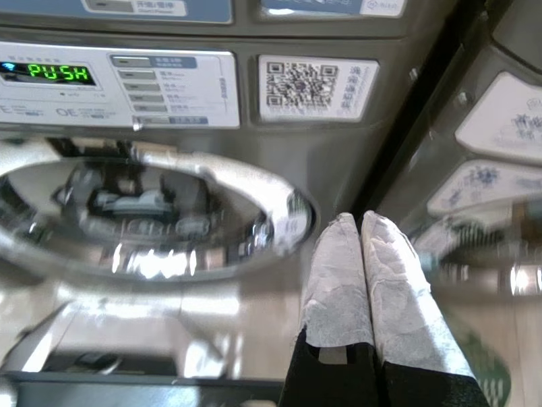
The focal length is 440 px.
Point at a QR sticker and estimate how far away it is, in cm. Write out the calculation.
Pixel: (313, 88)
Endpoints: (259, 87), (370, 88)
Apparent span = sqrt((370 - 259)**2 + (88 - 87)**2) = 111 px
True span ~ 10.0 cm
Distance = focal length * true span / apparent span = 440 * 10.0 / 111 = 39.6 cm
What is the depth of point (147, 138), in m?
0.45
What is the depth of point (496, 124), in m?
0.43
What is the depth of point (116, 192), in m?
0.61
